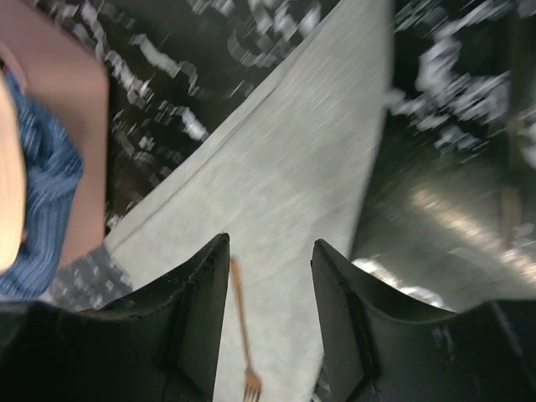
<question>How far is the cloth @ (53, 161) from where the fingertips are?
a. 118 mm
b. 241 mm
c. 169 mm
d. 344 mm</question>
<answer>b</answer>
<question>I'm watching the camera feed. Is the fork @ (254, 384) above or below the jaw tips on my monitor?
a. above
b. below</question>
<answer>b</answer>
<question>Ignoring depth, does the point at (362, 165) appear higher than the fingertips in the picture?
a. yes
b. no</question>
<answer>a</answer>
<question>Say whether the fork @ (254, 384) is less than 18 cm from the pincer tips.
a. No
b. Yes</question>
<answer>a</answer>
